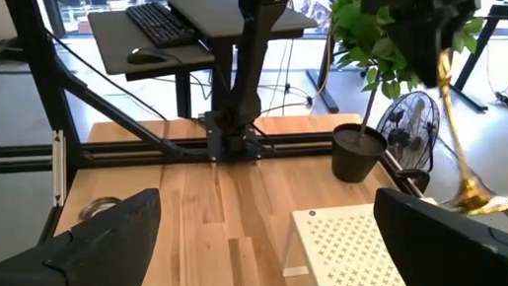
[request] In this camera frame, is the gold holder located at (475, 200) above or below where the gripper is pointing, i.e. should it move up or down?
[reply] down
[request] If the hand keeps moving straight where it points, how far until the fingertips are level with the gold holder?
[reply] 6.8 inches
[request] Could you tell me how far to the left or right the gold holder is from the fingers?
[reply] right by 8.4 inches
